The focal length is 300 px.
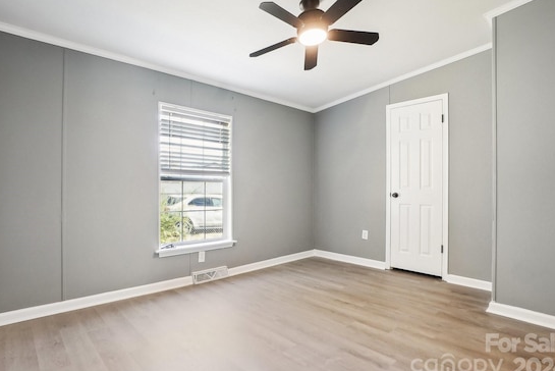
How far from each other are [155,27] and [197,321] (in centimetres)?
259

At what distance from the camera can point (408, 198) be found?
4.07 meters

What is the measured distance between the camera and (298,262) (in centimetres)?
471

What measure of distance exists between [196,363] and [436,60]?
4.01 meters

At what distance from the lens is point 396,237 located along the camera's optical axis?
4.18 m

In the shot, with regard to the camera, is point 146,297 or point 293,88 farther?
point 293,88

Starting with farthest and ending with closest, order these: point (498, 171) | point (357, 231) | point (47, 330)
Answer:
point (357, 231), point (498, 171), point (47, 330)

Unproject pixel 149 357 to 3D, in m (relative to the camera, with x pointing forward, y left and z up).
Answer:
(2.03, 0.87, -1.16)

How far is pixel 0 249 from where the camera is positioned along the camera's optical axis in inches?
93.8

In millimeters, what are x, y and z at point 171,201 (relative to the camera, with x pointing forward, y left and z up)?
(3480, 1256, -182)

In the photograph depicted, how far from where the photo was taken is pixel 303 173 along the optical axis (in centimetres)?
508

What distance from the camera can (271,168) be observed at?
453cm

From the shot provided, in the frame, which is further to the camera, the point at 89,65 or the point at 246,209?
the point at 246,209

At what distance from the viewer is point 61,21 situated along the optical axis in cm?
238

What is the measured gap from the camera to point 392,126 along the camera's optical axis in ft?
13.8

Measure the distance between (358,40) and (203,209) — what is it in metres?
2.60

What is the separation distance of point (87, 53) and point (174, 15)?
1.09 meters

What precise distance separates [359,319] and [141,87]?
10.5ft

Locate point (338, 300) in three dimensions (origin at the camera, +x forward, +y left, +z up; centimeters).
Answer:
(312, -62, -117)

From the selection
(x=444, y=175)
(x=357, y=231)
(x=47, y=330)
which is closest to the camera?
(x=47, y=330)

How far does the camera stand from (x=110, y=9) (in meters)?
2.26

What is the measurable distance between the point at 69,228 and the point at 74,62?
1.58 meters

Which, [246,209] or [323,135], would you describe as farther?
[323,135]
